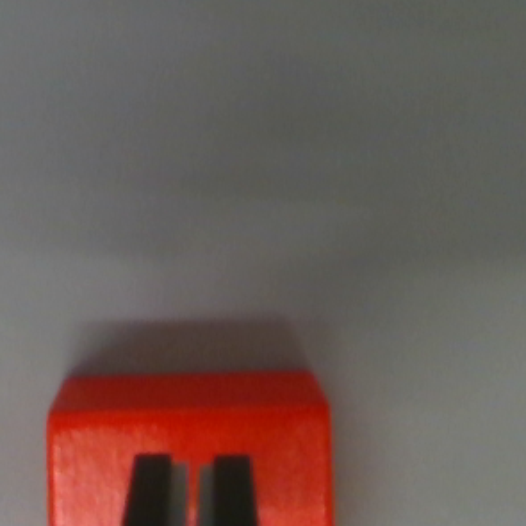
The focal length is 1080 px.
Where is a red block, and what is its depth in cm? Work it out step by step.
Location: (270, 418)
Endpoints: (49, 454), (330, 454)
Size in pixels = 330 - 49 = 281 px
Real size ≈ 4.3 cm
Depth = focal length · real size / size in pixels = 1080 · 4.3 / 281 = 16.5 cm
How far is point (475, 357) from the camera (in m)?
0.191
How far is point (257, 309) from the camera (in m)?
0.190
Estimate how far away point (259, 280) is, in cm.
19.0
